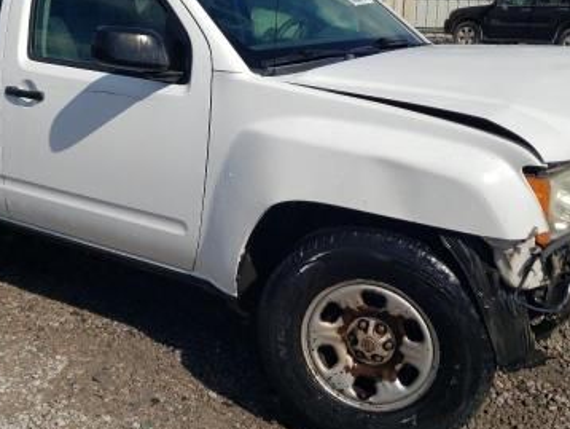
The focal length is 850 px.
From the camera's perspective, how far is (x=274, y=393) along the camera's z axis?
145 inches

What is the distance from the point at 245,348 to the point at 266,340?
31.7 inches

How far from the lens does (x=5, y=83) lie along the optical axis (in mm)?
3924

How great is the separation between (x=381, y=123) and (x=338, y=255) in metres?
0.49

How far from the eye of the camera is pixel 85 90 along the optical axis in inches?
143

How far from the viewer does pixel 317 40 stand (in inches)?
147

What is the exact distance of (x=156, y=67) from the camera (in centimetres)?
330

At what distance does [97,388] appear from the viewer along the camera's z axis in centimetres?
367

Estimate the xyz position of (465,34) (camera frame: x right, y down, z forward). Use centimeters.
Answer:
(442, -441, 2076)

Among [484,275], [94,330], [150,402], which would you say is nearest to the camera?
[484,275]

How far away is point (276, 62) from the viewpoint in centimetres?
338

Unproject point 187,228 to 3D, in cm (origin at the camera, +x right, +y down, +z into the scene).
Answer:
(-40, 6, 347)

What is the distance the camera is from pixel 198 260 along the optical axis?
3.49m

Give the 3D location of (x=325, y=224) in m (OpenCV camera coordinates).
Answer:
(0.15, 0.03, 3.22)

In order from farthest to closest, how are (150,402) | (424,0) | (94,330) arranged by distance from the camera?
(424,0) → (94,330) → (150,402)

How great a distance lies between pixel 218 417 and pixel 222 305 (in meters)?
1.16

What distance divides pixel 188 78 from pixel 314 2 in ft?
3.23

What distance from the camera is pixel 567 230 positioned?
2984 millimetres

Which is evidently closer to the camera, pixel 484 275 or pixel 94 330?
pixel 484 275

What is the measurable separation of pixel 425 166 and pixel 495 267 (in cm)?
41

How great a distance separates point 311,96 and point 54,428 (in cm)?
164

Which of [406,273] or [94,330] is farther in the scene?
[94,330]
